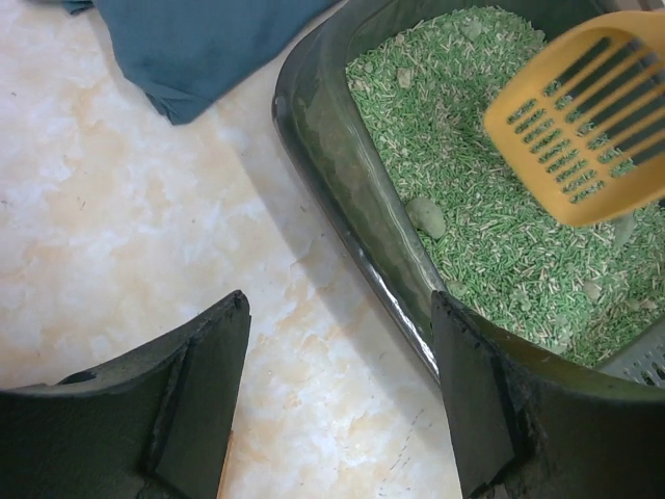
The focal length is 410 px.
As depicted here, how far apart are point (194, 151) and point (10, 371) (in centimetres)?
19.6

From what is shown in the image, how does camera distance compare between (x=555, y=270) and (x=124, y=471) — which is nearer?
(x=124, y=471)

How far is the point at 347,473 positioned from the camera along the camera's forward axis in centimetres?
29.1

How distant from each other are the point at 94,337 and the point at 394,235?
0.723ft

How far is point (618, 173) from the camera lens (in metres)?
0.237

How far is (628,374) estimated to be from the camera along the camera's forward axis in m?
0.252

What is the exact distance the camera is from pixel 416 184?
0.999ft

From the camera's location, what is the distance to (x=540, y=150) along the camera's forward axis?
0.822 feet

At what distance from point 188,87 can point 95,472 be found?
28.6 centimetres

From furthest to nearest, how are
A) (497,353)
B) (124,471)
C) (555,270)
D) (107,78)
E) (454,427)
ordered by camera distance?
1. (107,78)
2. (555,270)
3. (454,427)
4. (497,353)
5. (124,471)

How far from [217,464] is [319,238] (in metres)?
0.210

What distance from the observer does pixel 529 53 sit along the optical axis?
0.330m

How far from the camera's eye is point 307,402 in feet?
0.962

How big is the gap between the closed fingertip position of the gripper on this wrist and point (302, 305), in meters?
0.156

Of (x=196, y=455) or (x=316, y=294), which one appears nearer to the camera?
(x=196, y=455)

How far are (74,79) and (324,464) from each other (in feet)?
1.110

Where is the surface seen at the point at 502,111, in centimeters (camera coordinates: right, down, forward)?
(10.4, -8.7, 25.4)

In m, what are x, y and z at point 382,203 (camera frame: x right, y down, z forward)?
(0.024, -0.025, 0.218)

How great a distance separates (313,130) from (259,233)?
9.9 cm

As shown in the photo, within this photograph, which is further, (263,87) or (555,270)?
(263,87)

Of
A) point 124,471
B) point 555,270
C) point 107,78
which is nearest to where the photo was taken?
point 124,471

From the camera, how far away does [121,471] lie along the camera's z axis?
6.5 centimetres

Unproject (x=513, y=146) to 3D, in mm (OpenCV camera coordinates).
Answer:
(113, -67, 260)

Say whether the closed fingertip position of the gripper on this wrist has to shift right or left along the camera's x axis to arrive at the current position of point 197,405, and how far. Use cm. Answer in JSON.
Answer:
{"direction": "left", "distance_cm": 3.4}

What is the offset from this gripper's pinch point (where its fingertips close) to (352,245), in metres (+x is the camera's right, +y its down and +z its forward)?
(0.008, -0.022, 0.097)

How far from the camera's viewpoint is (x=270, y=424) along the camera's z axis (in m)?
0.288

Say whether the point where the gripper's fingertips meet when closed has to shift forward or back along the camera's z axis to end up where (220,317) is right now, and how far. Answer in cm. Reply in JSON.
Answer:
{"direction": "back", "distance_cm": 3.5}
